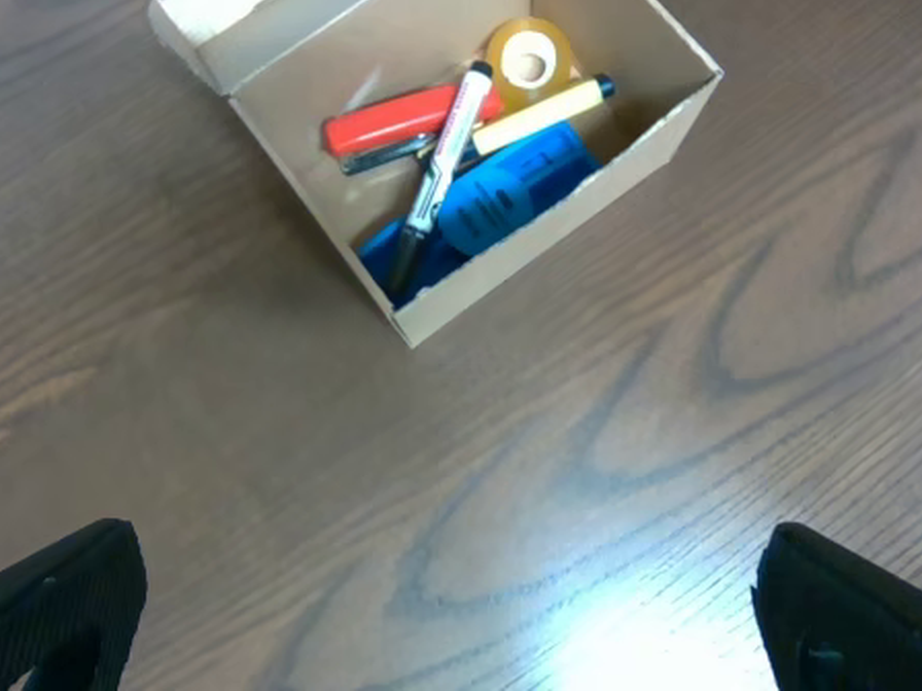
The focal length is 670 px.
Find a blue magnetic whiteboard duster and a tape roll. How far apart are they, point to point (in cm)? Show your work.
Blue magnetic whiteboard duster: pixel (542, 167), depth ~ 37.7 cm
Tape roll: pixel (532, 56), depth ~ 40.2 cm
Gap in the image plane ~ 7.3 cm
Depth gap = 40.2 - 37.7 = 2.5 cm
Total distance = sqrt(gap in the image plane**2 + depth gap**2) = sqrt(7.3**2 + 2.5**2) = 7.7 cm
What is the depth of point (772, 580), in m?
0.091
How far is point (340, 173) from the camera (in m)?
0.404
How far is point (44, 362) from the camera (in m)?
0.397
